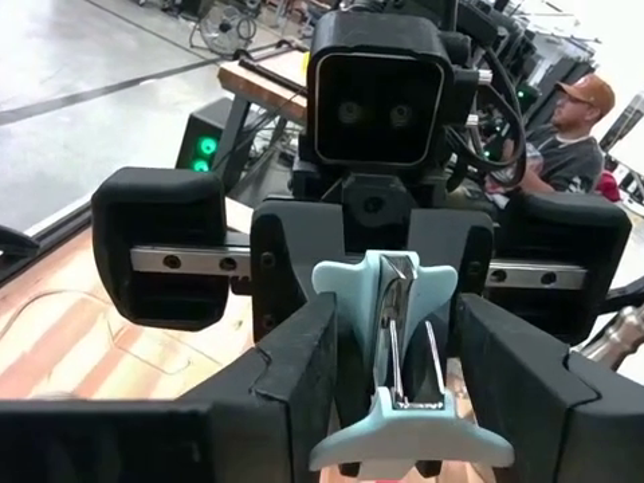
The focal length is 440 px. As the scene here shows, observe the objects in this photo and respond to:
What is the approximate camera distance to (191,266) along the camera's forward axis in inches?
6.37

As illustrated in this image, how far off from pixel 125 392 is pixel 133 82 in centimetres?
358.8

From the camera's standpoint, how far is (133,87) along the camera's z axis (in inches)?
133.13

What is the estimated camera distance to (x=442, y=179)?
17.6 cm

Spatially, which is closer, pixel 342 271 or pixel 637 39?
pixel 342 271

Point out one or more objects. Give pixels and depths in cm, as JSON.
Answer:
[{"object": "light-blue stapler remover", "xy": [387, 356], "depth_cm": 9.5}]

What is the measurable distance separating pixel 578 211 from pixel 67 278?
20.58 inches

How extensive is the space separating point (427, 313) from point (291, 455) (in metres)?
0.054

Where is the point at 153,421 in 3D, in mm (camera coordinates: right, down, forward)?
(-13, 14, 35)

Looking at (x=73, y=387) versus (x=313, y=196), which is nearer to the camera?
(x=313, y=196)

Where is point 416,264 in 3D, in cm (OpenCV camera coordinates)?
(2.2, 0.6, 10.0)

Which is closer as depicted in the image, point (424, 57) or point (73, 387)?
point (424, 57)

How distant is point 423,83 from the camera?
15.1 cm

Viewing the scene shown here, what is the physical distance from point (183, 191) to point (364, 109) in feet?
0.231

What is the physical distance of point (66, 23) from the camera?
3.987m

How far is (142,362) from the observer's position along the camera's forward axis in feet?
1.489

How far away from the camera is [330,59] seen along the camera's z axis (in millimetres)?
146

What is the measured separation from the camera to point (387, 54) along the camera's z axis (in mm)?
145
